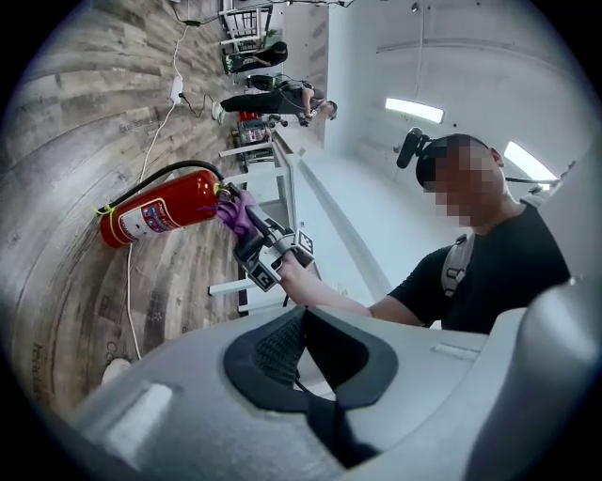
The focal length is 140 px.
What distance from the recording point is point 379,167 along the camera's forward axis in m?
2.77

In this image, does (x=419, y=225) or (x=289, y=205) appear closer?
(x=289, y=205)

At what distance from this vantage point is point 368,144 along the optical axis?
9.598 feet

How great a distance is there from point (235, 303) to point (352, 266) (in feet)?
4.11

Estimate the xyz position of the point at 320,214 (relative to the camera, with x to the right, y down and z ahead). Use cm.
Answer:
(25.7, -35.9, 209.8)

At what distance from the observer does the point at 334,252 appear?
1663 mm

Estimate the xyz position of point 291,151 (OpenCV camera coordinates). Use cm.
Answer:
(-35.1, -258.3, 384.7)

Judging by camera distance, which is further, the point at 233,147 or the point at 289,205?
the point at 233,147

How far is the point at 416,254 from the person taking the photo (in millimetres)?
1455

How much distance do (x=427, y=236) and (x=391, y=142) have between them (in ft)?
6.67

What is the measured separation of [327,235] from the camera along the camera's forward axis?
1.83 metres

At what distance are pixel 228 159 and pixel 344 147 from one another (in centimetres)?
295.6

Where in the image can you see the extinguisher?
[158,218]

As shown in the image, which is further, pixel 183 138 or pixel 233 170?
pixel 233 170

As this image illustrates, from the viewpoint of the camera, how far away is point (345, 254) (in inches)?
64.63

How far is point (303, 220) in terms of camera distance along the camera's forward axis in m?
2.01

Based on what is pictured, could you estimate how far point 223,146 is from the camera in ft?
5.38

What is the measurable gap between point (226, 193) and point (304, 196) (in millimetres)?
2186
